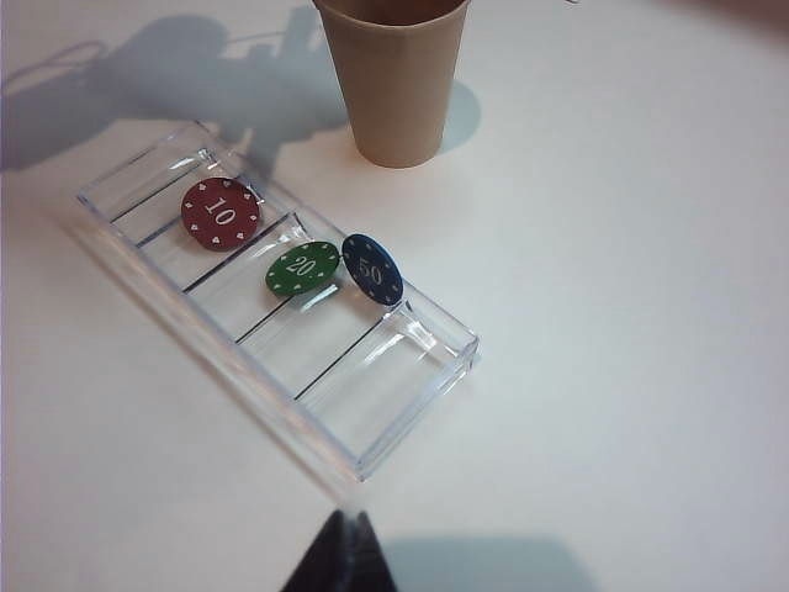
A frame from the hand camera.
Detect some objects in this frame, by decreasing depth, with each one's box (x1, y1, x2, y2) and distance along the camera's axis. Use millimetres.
red poker chip: [181, 178, 260, 250]; 295 mm
green poker chip: [265, 242, 340, 296]; 275 mm
brown paper cup: [313, 0, 470, 168]; 263 mm
clear plastic tray: [78, 123, 478, 480]; 259 mm
blue poker chip: [341, 234, 403, 306]; 258 mm

